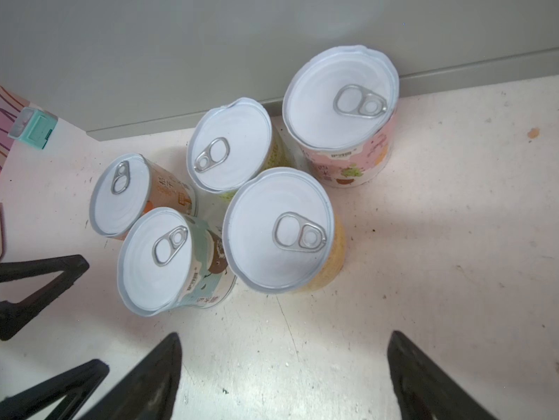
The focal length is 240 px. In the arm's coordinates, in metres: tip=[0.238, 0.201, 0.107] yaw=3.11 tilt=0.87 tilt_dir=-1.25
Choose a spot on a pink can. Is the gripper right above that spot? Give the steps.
Pink can: pixel (340, 104)
Where the gripper would land: (326, 323)
Offset right in the picture ≈ 0.031 m
Offset up in the picture ≈ 0.128 m
Picture right, in the arm's axes = (cos(yaw), sin(yaw)) = (cos(3.11), sin(3.11)) = (-1.000, 0.032)
Picture up, in the arm's axes = (-sin(yaw), cos(yaw)) = (-0.032, -1.000)
Move = offset right · picture right + offset up · picture up = 0.031 · (-1.000, 0.032) + 0.128 · (-0.032, -1.000) = (-0.035, -0.127) m
Target = tip + move = (0.238, 0.201) + (-0.035, -0.127) = (0.203, 0.074) m
Distance to move = √((-0.035)² + (-0.127)²) = 0.132 m
Lined up (within 0.02 m)? 0.132 ≥ 0.02, so no
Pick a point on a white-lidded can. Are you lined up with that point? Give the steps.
White-lidded can: pixel (173, 271)
Where the gripper would land: (326, 323)
Offset right in the picture ≈ -0.094 m
Offset up in the picture ≈ 0.034 m
Picture right, in the arm's axes = (cos(yaw), sin(yaw)) = (cos(3.11), sin(3.11)) = (-1.000, 0.032)
Picture up, in the arm's axes = (-sin(yaw), cos(yaw)) = (-0.032, -1.000)
Move = offset right · picture right + offset up · picture up = -0.094 · (-1.000, 0.032) + 0.034 · (-0.032, -1.000) = (0.093, -0.037) m
Target = tip + move = (0.238, 0.201) + (0.093, -0.037) = (0.331, 0.164) m
Distance to move = √(0.093² + (-0.037)²) = 0.100 m
Lined up (within 0.02 m)? 0.100 ≥ 0.02, so no
